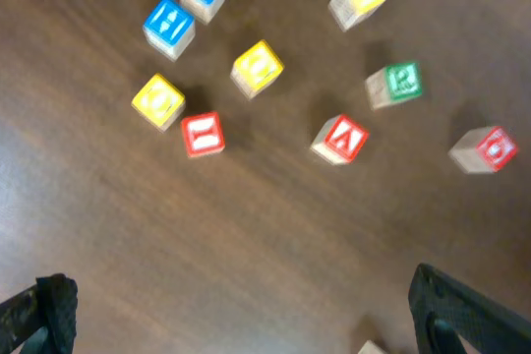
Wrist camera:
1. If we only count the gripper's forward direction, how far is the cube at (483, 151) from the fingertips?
Measured along the approach axis, the fingertips are short of the cube at (483, 151) by 19.2 centimetres.
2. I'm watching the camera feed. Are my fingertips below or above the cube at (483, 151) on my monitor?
The fingertips appear below the cube at (483, 151) in the picture.
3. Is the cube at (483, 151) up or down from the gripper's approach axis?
In the tool frame, the vertical direction toward the cube at (483, 151) is down.
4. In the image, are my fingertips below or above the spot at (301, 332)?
The fingertips appear above the spot at (301, 332) in the image.
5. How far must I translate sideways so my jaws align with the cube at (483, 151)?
The lateral shift required before the jaws line up with the cube at (483, 151) is 22.2 centimetres to the right.
